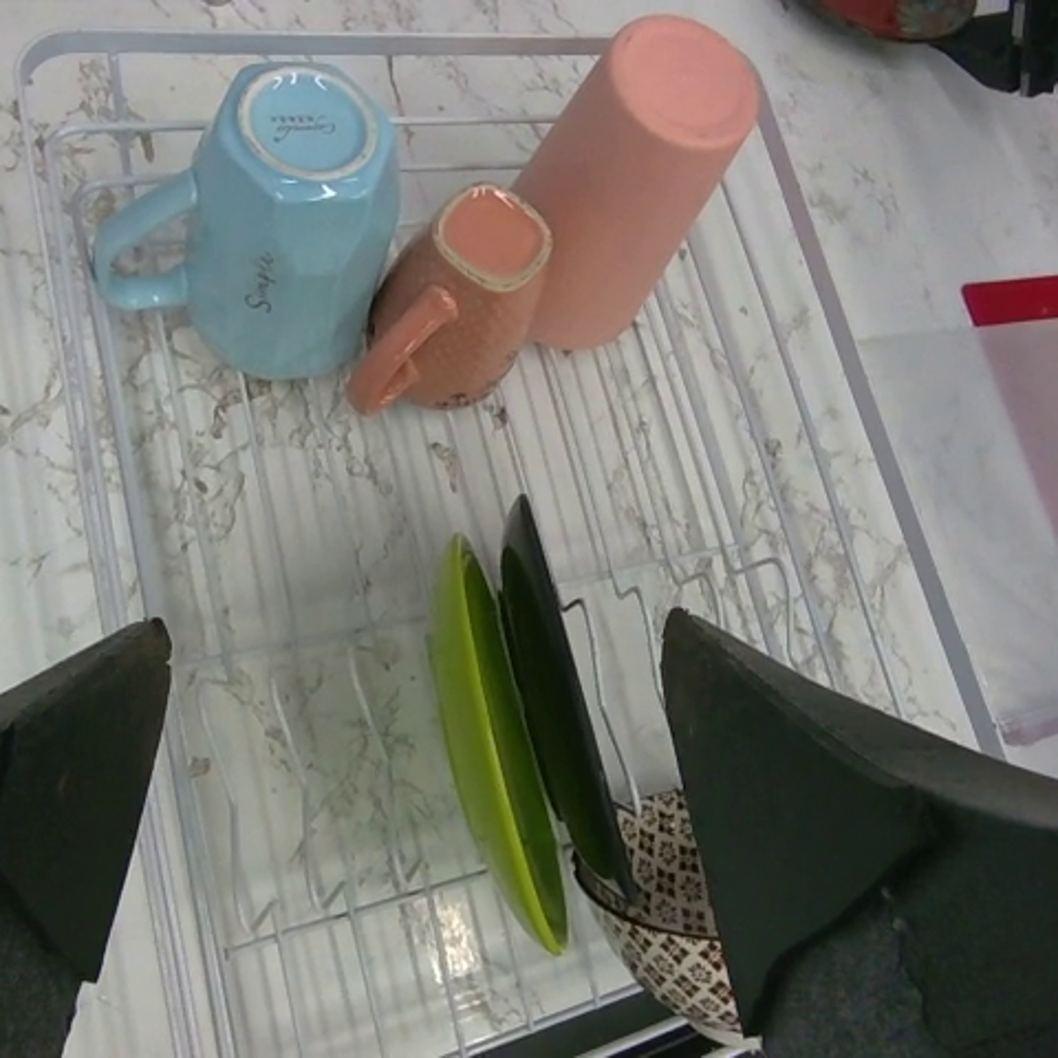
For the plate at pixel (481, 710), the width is 2.5 cm.
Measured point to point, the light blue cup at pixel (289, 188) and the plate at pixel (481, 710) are 17.9 cm apart.
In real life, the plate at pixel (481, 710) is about 12.1 cm long.
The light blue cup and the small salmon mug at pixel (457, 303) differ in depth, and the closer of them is the light blue cup.
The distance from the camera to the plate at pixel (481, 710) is 24.9 cm.
